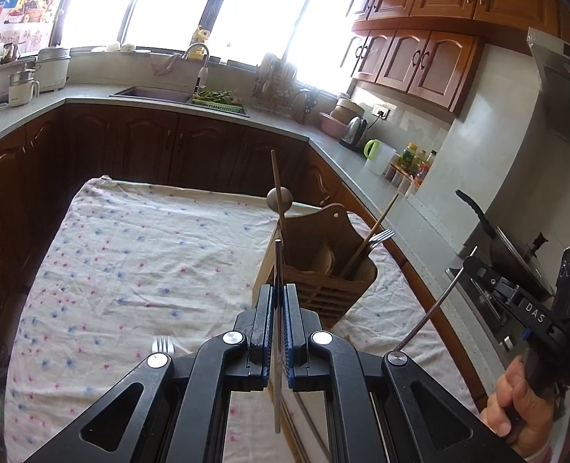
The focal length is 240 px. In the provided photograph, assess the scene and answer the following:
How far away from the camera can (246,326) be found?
0.283 ft

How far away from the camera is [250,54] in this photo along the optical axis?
58.72 inches

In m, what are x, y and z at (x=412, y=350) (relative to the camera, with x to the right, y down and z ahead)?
(0.255, 0.236, 0.397)

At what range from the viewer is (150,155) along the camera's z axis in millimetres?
1130

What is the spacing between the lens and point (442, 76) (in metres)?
0.76

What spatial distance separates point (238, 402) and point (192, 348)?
92mm

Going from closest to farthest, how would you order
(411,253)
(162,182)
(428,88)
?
1. (411,253)
2. (428,88)
3. (162,182)

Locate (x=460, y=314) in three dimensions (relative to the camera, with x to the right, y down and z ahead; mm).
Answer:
(423, 199, 451)

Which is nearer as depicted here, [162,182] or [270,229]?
[270,229]

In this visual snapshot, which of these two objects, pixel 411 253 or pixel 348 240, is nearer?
pixel 348 240

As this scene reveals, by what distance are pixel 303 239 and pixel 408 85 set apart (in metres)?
1.12

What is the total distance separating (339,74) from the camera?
165.6 cm

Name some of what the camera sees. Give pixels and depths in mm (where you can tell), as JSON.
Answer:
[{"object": "fork", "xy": [163, 345], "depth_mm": 259}, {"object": "wooden holder", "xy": [318, 277], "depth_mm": 308}, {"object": "floral tablecloth", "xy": [136, 269], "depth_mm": 333}, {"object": "metal chopstick", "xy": [277, 364]}]

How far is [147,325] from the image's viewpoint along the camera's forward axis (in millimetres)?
272

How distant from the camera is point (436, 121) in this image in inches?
43.25

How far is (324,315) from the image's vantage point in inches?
14.41

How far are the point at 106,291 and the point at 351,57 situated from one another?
75.23 inches

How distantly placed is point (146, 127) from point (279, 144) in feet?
2.40
